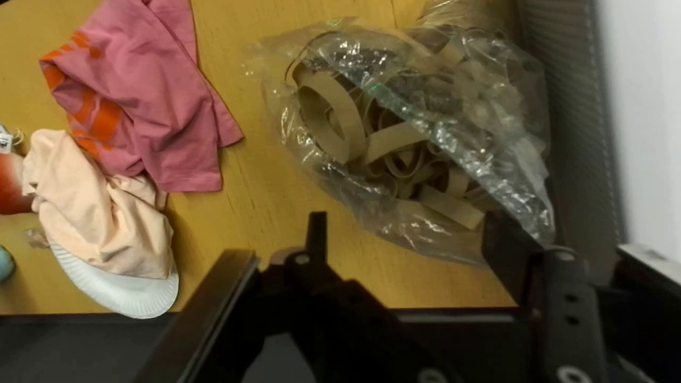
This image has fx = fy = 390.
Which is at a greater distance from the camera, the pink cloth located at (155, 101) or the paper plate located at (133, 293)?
the paper plate

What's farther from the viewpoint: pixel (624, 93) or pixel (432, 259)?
pixel (432, 259)

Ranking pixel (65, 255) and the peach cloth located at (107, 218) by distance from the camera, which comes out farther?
pixel (65, 255)

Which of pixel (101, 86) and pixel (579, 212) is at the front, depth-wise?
pixel (579, 212)

